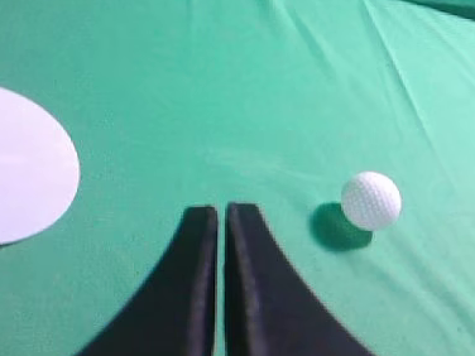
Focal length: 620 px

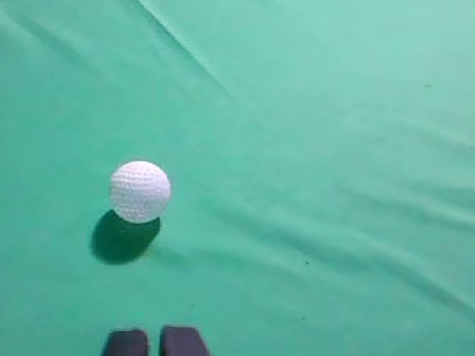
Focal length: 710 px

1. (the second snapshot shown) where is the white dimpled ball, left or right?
Left
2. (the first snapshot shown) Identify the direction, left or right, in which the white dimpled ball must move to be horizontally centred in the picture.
Left
